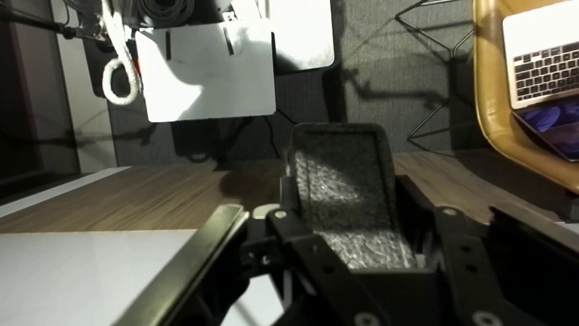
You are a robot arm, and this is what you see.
Input: Find which of the dark block at pixel <339, 179> and the laptop at pixel <548, 74> lies farther from the camera. Format: JSON
Output: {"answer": "laptop"}
Input: Please report how much more distance separates the camera from the surface at <95, 93> than from the surface at <202, 26>. I need it in inches. Format: JSON
Output: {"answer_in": 5.0}
Input: Tell me the distance from the viewpoint to the surface at <19, 148>. I need it in inches. Format: JSON
Output: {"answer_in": 61.9}
Input: Work out whether the surface at <178, 95> or the surface at <411, 19> is the more distant one. Format: JSON
Output: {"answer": "surface at <411, 19>"}
Input: If I'm looking through this camera, how far away is the surface at <488, 159> in inches? Format: JSON
Output: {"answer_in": 52.9}
Input: The surface at <428, 86> is how far from the camera in inches? Format: JSON
Output: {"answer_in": 61.0}
